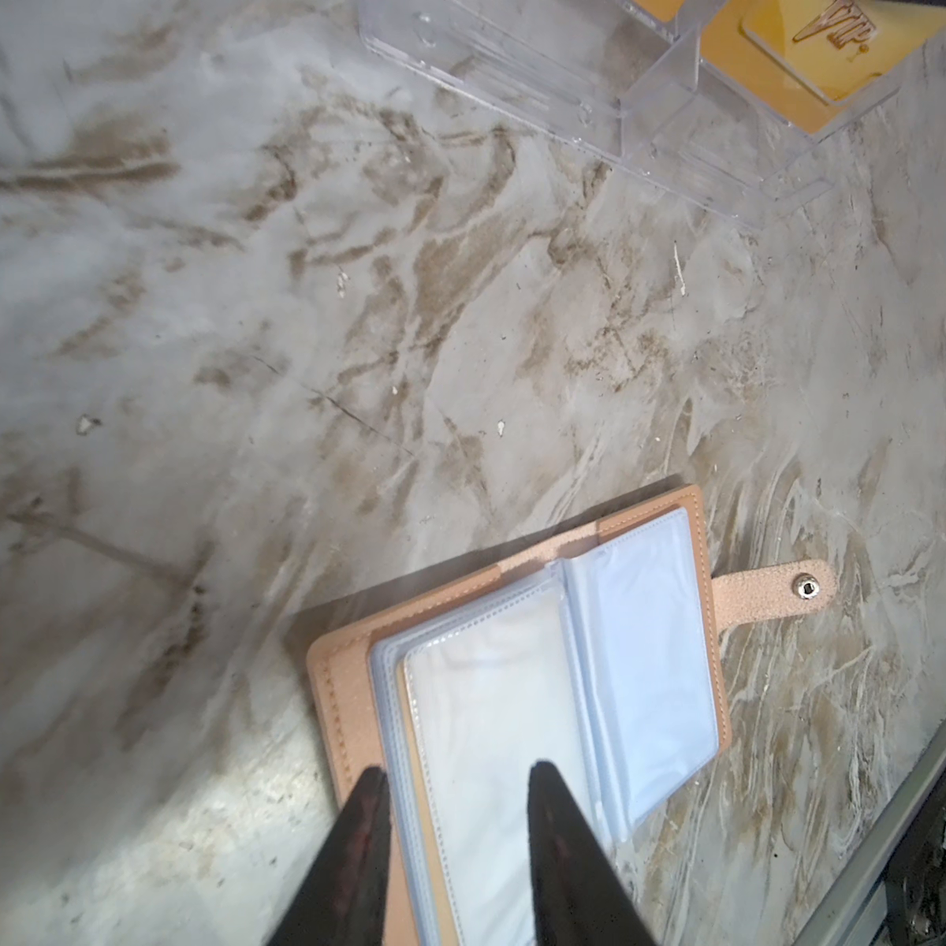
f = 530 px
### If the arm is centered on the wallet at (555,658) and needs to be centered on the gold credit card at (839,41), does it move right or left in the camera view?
Right

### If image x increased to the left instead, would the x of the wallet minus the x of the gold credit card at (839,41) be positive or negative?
Positive

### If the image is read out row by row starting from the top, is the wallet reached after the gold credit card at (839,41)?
Yes

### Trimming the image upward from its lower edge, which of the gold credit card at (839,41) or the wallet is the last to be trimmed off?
The gold credit card

